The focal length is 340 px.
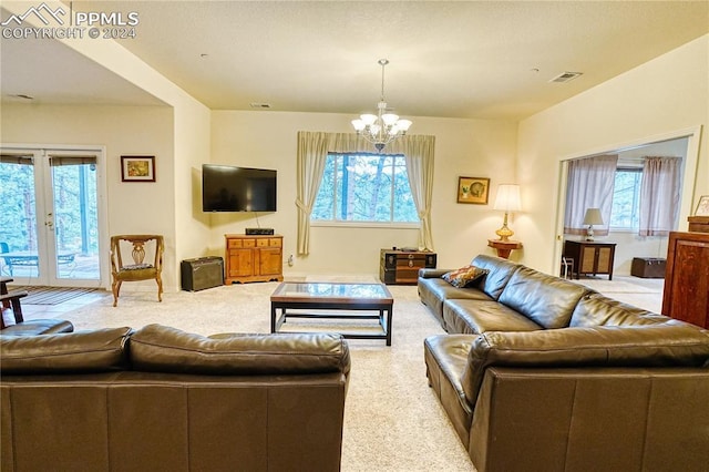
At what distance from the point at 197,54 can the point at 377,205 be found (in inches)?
138

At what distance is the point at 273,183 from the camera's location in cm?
566

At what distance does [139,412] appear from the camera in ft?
3.87

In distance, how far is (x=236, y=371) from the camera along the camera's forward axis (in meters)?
1.22

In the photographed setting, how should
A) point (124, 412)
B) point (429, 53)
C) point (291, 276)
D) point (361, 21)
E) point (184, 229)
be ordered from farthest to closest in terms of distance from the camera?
point (291, 276)
point (184, 229)
point (429, 53)
point (361, 21)
point (124, 412)

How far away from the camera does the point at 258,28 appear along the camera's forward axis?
2.96m

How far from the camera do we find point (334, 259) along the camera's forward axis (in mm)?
6016

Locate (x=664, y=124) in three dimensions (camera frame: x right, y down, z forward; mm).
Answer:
(3004, -1080, 3264)

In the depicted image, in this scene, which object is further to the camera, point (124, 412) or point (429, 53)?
point (429, 53)

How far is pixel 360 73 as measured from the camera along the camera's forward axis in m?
3.95

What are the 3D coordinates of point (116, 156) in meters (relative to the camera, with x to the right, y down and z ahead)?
(-3.25, -1.08, 4.60)

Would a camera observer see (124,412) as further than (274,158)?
No

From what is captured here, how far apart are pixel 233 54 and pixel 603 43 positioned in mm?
3587

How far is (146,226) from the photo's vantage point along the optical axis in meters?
4.68

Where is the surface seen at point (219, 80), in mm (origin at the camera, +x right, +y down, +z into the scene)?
(-1699, -1965, 4246)

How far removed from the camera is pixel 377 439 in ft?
6.10

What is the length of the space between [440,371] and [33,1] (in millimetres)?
3779

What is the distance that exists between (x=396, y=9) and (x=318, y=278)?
13.3 feet

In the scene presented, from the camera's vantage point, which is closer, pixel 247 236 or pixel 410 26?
pixel 410 26

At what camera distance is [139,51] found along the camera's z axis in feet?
11.4

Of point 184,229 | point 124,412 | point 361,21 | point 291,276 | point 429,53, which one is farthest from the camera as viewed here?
point 291,276

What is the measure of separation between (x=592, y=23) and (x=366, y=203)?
387cm

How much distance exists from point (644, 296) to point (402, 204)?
3894mm
